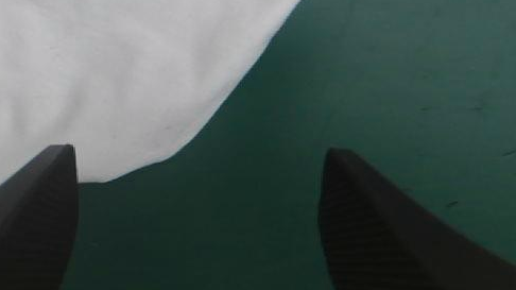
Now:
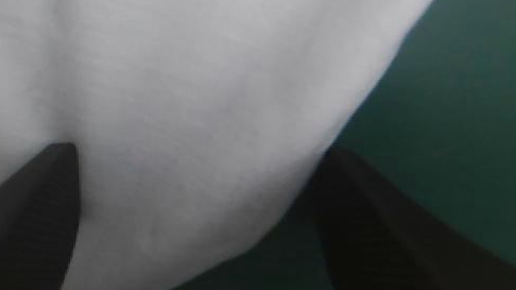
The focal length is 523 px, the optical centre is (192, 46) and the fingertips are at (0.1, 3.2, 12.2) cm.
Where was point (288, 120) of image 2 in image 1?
[197, 81]
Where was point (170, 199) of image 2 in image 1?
[125, 118]
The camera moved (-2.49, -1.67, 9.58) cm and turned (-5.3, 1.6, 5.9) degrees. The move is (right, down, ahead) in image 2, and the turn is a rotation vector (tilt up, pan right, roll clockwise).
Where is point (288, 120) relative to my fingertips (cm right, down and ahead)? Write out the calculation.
In image 1: (197, 81)
Lens distortion: small
Corrected for the turn = (197, 81) rotated by (5.3, -1.6, -5.9) degrees = (183, 33)
Parallax in x = 183 - 288 = -105 px
Pixels from centre = 183 - 192 = -9 px
Depth = (focal length * move right - pixels from centre * move ahead) / parallax = (523 * (-2.49) - (-9) * 9.58) / (-105) = (-1302.27 - (-86.22)) / (-105) = -1216.05 / (-105) = 11.6 cm
Right of the camera = (x - centre x) * depth / focal length = (288 - 192) * 11.6 / 523 = 2.1 cm
Down from the camera = (y - centre y) * depth / focal length = (120 - 46) * 11.6 / 523 = 1.6 cm
Offset = (right, down, depth) - fingertips = (2.1, 1.6, 11.6) - (0.1, 3.2, 12.2) = (2.0, -1.6, -0.6) cm
If I closed now, would that point be between the fingertips? maybe
